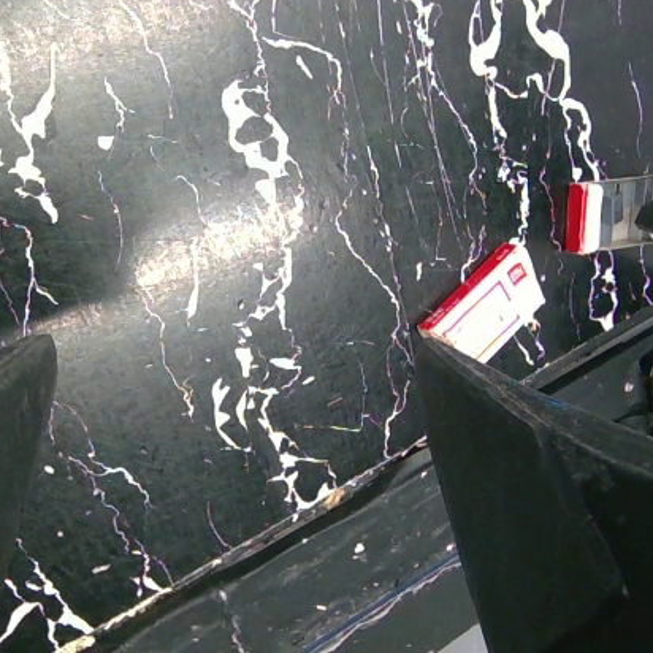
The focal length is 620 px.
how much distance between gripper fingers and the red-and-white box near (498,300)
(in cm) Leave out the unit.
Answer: 21
